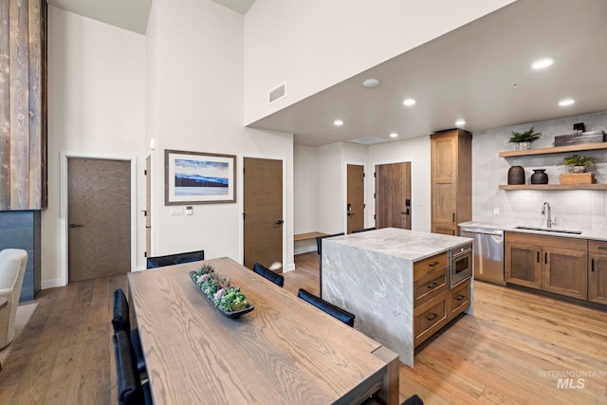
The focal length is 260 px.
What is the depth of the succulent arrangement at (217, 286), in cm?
159.5
